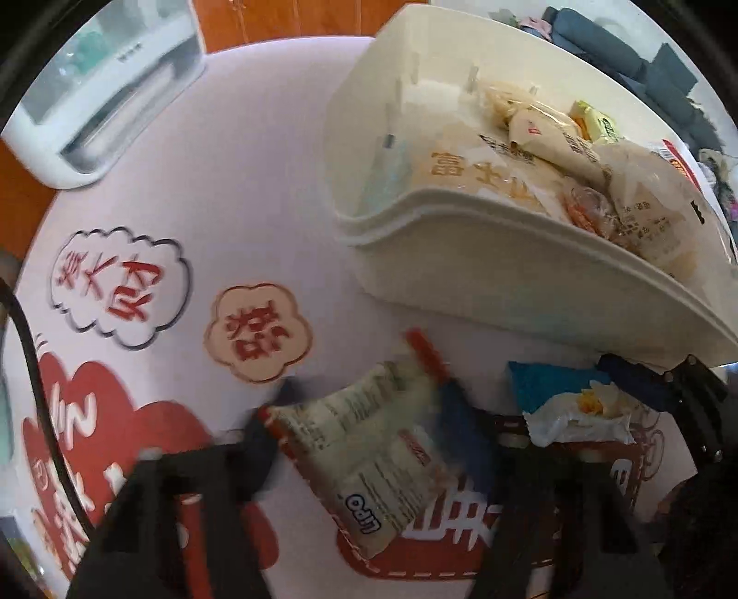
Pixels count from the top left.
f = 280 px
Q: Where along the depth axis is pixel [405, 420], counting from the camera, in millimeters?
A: about 104 millimeters
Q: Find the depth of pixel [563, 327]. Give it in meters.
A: about 0.106 meters
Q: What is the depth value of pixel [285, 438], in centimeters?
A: about 8.2 centimeters
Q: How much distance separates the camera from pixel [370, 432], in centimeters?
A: about 9.7 centimeters
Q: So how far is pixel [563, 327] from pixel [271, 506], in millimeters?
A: about 158 millimeters
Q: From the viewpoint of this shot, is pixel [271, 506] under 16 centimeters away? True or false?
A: true
